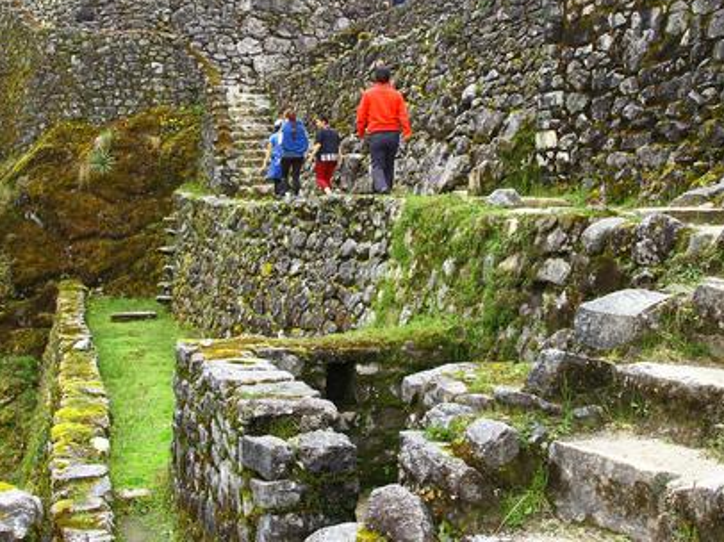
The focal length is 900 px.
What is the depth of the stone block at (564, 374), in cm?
392.8
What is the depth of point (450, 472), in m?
3.62
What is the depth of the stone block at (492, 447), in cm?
356.8
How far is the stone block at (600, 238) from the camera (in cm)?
516.4
